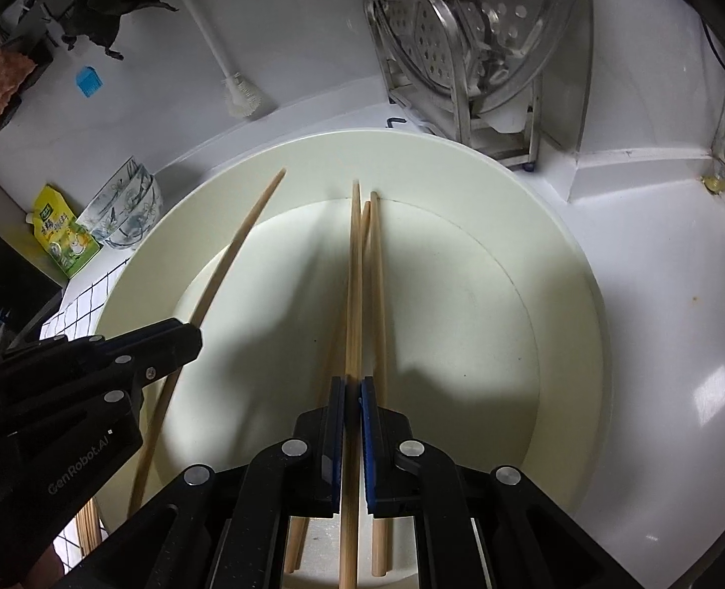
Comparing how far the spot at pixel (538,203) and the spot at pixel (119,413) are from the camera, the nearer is the spot at pixel (119,413).
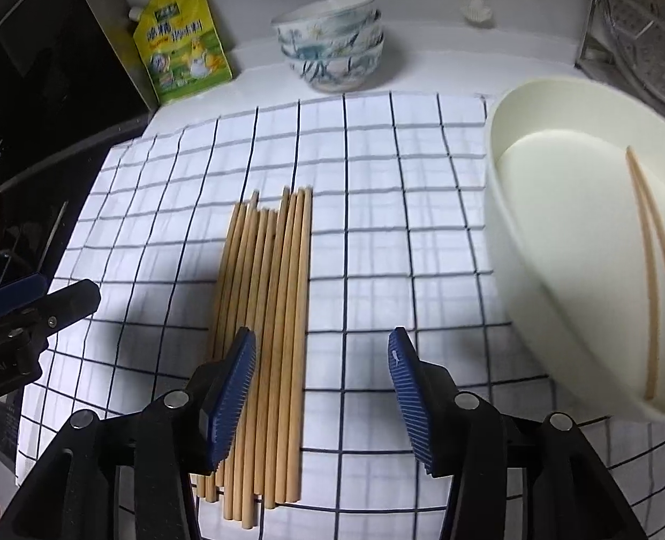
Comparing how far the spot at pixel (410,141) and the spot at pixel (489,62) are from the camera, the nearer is the spot at pixel (410,141).
